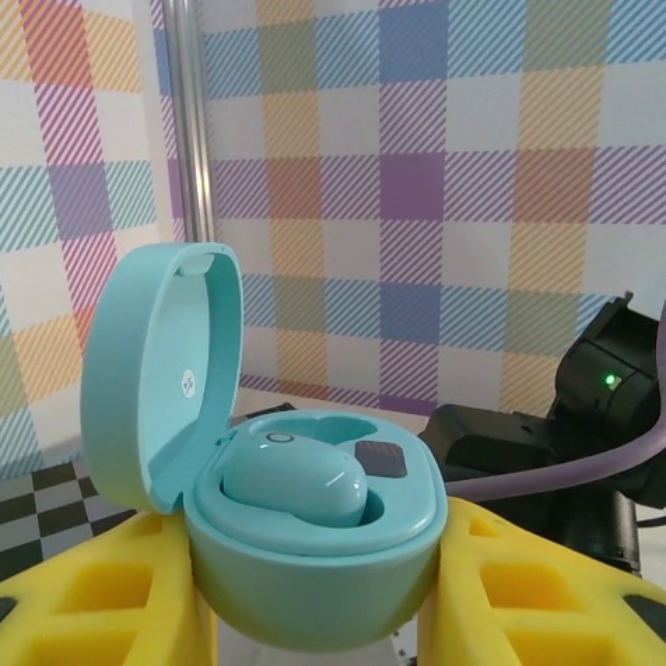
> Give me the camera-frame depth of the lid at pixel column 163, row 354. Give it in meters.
Looks like 0.088 meters.
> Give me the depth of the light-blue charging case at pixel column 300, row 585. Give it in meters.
Looks like 0.065 meters.
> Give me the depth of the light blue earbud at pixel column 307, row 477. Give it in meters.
Looks like 0.073 meters.
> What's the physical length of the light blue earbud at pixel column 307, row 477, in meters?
My estimate is 0.020 meters.
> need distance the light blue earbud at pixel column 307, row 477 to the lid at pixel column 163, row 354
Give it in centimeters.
3.2 centimeters
